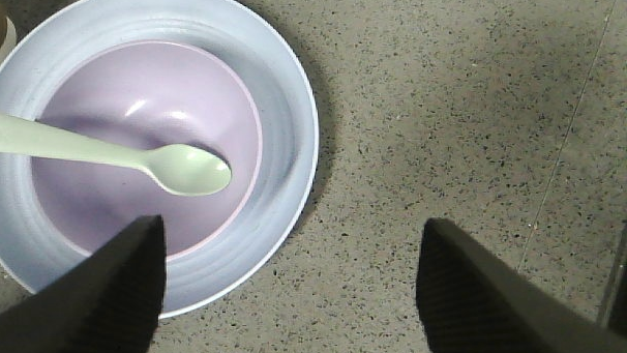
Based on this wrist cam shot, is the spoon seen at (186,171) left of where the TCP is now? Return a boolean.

True

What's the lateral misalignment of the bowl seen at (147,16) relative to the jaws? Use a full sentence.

Lining my fingers up with the bowl seen at (147,16) takes a sideways move of 10.6 cm left.

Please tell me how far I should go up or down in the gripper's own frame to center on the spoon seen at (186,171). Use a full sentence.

The up/down offset of the spoon seen at (186,171) from the tool axis, in the tool frame, is 7.7 cm down.

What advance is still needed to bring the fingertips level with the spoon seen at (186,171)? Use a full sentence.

The remaining forward travel before the fingers are even with the spoon seen at (186,171) is 20.0 cm.

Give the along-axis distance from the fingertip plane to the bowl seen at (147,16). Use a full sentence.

The approach depth from the fingertips to the bowl seen at (147,16) is about 28.0 cm.

